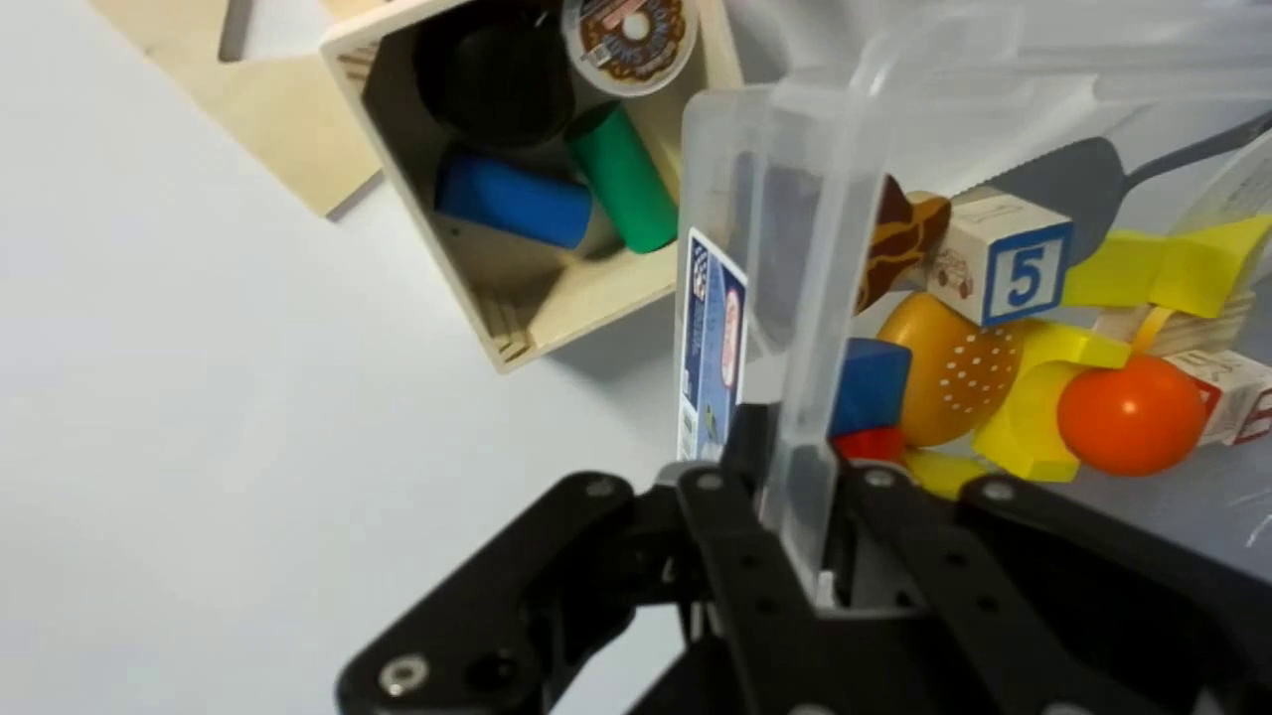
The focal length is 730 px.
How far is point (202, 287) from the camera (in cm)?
30.2
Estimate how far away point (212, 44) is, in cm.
26.5
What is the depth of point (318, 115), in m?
0.28
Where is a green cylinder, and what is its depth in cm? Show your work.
Location: (611, 155)
Edge pixels: (587, 112), (662, 247)
Size in pixels = √((662 - 587)² + (247 - 112)²) = 154 px
Actual size ≈ 6.6 cm
Distance = focal length × actual size / size in pixels = 730 × 6.6 / 154 = 31.3 cm
